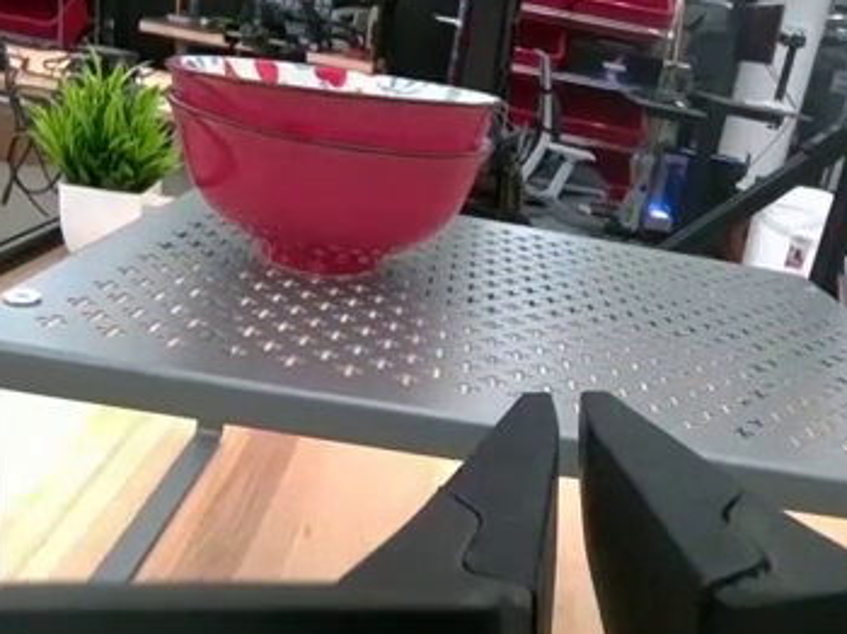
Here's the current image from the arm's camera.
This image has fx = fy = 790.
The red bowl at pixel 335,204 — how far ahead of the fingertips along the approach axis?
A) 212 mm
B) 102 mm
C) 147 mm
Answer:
C) 147 mm
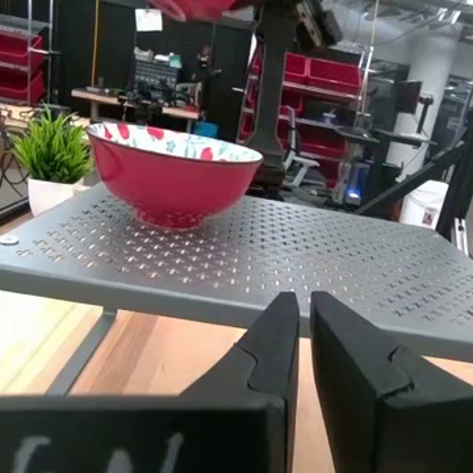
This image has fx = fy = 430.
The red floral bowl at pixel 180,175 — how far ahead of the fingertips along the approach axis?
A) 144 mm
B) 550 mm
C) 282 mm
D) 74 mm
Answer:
A) 144 mm
